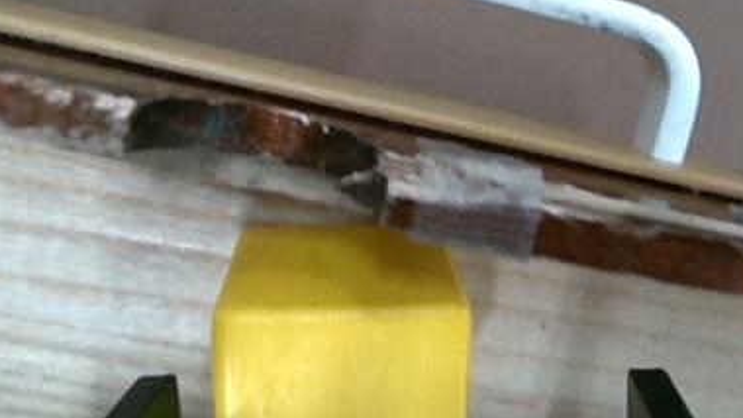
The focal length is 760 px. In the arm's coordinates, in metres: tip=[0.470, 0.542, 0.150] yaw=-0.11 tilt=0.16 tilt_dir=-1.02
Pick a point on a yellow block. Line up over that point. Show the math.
Yellow block: at (340, 381)
Going straight down, the gripper lands at: (405, 385)
Offset right in the image ≈ -0.013 m
Offset up in the image ≈ 0.016 m
Image right, in the arm's axes = (cos(yaw), sin(yaw)) = (cos(-0.11), sin(-0.11)) = (0.994, -0.110)
Image up, in the arm's axes = (-sin(yaw), cos(yaw)) = (0.110, 0.994)
Move = offset right × image right + offset up × image up = -0.013 × (0.994, -0.110) + 0.016 × (0.110, 0.994) = (-0.011, 0.017) m
New position = tip + move = (0.470, 0.542) + (-0.011, 0.017) = (0.459, 0.559) m
Length of the move = √((-0.011)² + 0.017²) = 0.02025 m
Already lined up (within 0.02 m)? 0.02025 ≥ 0.02, so no
